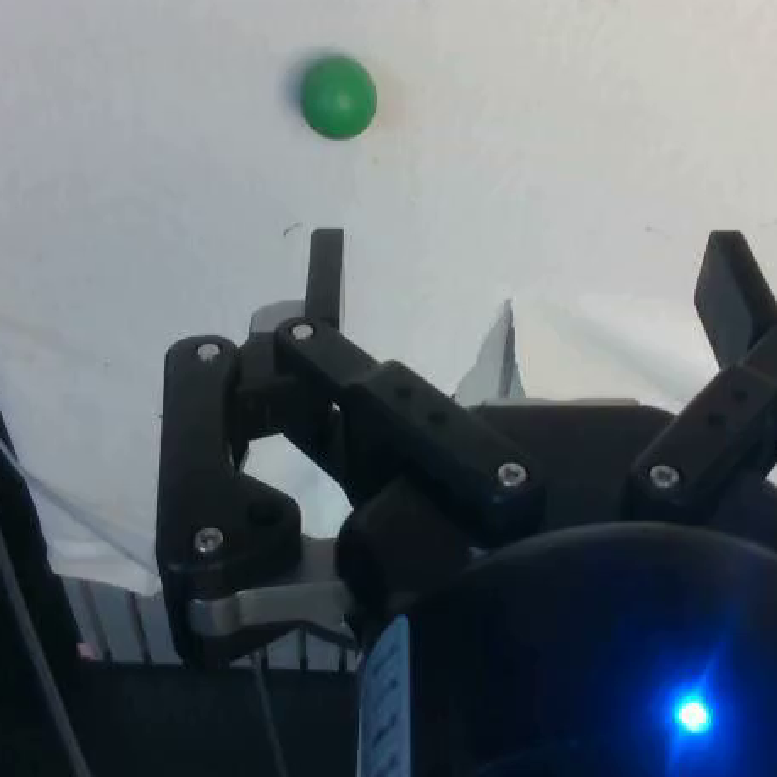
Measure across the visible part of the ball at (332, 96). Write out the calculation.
True size: about 4.2 cm
Endpoints: (301, 111), (373, 78)
Apparent size = sqrt((373 - 301)^2 + (111 - 78)^2) = 79 px
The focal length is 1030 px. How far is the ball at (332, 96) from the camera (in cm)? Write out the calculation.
Depth = focal length * true size / apparent size = 1030 * 4.2 / 79 = 54.8 cm
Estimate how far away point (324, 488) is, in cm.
84.0
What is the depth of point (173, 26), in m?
0.558
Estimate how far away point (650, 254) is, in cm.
66.1
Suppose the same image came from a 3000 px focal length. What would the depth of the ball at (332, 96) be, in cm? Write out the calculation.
Depth = focal length * true size / apparent size = 3000 * 4.2 / 79 = 159.5 cm
